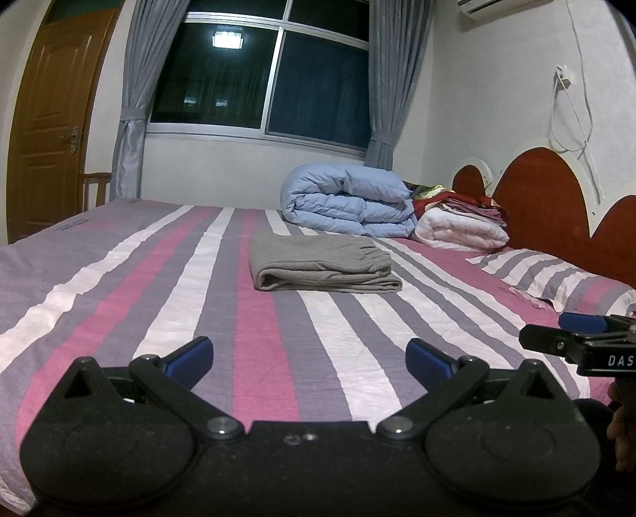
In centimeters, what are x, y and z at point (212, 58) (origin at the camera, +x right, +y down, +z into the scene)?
(-69.3, -147.4, 157.5)

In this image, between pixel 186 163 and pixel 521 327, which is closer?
pixel 521 327

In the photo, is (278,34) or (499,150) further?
(278,34)

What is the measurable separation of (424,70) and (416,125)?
1.743 feet

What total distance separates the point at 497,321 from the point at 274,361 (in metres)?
0.439

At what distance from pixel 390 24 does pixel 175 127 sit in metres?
1.781

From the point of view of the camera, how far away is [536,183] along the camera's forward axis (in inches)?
41.98

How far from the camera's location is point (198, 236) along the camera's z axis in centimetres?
72.6

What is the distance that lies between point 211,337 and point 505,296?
0.689m

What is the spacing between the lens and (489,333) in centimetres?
42.4

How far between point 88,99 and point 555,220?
2.771 m

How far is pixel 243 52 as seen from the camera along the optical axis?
161.5cm

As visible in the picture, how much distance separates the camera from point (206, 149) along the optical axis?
171.9 cm

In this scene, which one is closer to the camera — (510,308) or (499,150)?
(510,308)

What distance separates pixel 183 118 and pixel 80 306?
1.825m

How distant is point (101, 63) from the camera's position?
1249 mm

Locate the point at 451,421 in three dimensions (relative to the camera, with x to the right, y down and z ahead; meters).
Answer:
(0.032, 0.034, 0.056)

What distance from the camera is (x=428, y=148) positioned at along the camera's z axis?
202.5 cm

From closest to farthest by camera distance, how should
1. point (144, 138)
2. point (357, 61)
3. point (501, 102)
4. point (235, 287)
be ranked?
point (235, 287), point (501, 102), point (144, 138), point (357, 61)

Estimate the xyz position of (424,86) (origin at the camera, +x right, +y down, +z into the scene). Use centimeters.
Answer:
(90.4, -149.1, 192.5)

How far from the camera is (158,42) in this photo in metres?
1.264

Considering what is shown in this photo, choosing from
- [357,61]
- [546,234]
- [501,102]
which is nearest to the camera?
[546,234]

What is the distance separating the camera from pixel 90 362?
74 millimetres
